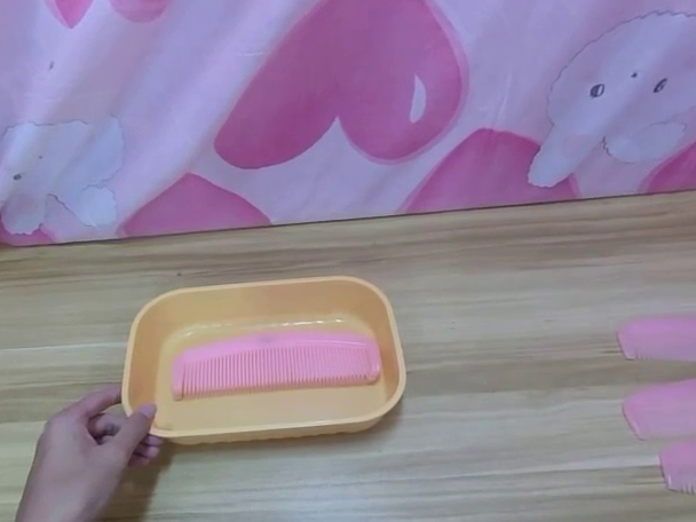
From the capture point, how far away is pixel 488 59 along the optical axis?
0.53m

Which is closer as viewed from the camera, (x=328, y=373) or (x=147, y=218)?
(x=328, y=373)

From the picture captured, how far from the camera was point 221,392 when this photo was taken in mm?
488

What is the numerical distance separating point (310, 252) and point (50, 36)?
34.6cm

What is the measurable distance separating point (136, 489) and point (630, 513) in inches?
16.21

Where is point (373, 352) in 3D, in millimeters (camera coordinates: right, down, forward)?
(24, 96, 499)

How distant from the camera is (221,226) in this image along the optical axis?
2.067ft

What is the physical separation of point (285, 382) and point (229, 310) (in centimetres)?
9.5

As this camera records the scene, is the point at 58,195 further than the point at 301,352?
Yes

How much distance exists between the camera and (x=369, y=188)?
622 mm

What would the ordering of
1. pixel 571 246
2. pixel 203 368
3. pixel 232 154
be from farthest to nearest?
pixel 571 246 → pixel 232 154 → pixel 203 368

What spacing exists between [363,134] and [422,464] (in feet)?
1.19

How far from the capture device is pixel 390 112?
55.5 centimetres

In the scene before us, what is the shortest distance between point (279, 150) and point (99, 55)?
19.8cm

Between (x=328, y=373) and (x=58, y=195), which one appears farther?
(x=58, y=195)

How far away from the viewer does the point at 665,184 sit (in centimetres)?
68.2

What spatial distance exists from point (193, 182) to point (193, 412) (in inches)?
10.59

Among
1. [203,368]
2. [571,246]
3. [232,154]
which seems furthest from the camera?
[571,246]

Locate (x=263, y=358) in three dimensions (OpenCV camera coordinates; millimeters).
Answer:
(-80, 103, 496)

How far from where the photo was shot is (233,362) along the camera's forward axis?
495 mm

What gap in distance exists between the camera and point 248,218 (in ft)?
2.07

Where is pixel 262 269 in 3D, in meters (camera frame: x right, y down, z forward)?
(-0.097, 0.011, 0.603)

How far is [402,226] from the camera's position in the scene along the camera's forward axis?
66.1 centimetres
